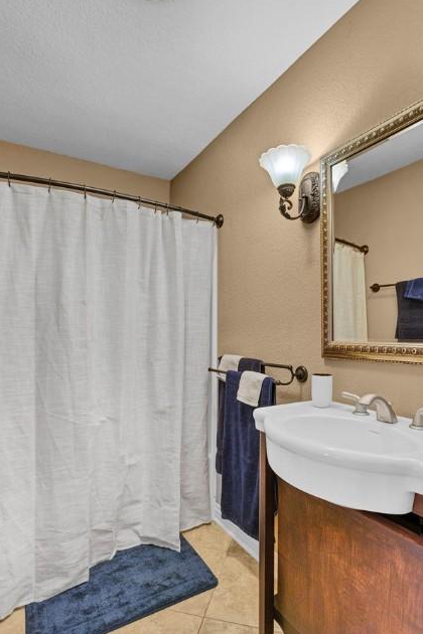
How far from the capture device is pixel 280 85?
1.63m

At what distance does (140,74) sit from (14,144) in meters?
1.10

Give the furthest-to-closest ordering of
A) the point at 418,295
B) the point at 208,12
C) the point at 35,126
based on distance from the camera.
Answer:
the point at 35,126
the point at 208,12
the point at 418,295

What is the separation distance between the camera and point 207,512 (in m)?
1.97

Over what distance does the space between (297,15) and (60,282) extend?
146 centimetres

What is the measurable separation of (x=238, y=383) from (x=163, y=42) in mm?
1517

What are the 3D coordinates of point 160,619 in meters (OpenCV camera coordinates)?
(-0.20, 1.23, 1.31)

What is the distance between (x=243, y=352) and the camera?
1860mm

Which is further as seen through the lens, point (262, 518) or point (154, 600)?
point (154, 600)

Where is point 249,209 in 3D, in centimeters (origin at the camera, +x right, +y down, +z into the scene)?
(21, -57, 183)

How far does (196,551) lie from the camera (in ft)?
5.64

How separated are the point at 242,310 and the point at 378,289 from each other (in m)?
0.83

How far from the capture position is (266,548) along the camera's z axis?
3.67 ft

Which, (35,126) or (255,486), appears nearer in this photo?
(255,486)

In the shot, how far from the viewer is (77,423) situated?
5.19 ft

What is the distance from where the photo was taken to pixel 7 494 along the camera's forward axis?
1430 mm

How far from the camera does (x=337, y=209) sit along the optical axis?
1.31 metres

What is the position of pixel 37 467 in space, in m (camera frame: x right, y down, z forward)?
(-0.78, 0.68, 1.51)

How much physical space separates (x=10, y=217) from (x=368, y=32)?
1572 millimetres

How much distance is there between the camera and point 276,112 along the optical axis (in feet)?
5.43

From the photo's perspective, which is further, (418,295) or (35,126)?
(35,126)

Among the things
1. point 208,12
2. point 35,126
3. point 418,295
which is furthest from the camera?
point 35,126

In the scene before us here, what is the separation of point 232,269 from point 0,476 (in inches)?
58.7
